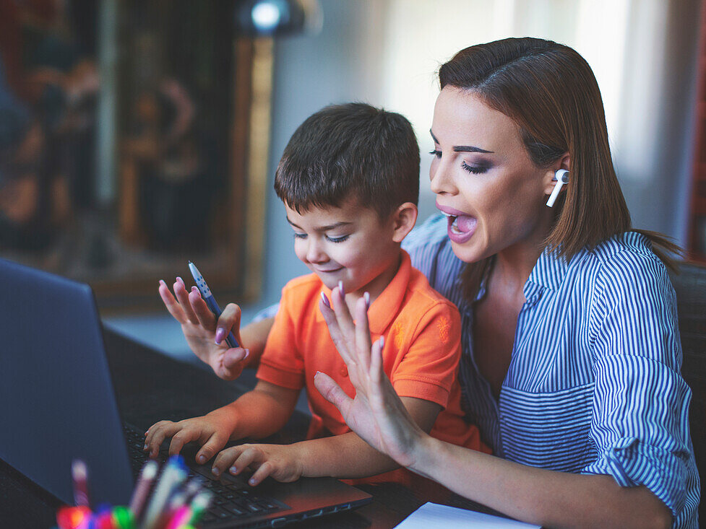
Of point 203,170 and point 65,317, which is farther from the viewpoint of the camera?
point 203,170

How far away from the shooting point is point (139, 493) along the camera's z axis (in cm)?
51

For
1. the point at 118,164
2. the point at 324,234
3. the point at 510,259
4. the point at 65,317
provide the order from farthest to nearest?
the point at 118,164 → the point at 510,259 → the point at 324,234 → the point at 65,317

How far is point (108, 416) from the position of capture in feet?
2.11

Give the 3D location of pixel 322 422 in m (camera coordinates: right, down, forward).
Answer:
(-0.05, 0.25, 1.16)

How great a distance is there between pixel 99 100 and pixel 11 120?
15.3 inches

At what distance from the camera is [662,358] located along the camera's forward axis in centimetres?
91

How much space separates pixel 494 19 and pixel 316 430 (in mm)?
2844

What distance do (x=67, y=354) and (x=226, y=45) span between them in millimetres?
3266

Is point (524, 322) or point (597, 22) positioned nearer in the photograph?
point (524, 322)

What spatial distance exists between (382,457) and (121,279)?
9.46 ft

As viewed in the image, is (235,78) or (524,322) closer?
(524,322)

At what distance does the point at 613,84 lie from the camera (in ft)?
11.6

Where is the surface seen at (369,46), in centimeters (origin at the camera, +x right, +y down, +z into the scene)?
(8, -112, 377)

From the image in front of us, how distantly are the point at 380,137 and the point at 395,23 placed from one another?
2.79m

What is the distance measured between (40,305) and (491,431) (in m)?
0.81

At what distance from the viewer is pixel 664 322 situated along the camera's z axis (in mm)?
955

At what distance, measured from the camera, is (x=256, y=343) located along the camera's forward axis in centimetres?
123

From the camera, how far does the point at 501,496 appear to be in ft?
2.73

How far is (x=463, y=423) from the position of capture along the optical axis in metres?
1.22

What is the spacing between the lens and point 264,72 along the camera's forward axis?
383 cm

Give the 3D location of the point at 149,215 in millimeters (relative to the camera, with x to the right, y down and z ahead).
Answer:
(-999, -242, 3603)

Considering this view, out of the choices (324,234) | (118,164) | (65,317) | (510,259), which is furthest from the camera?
(118,164)
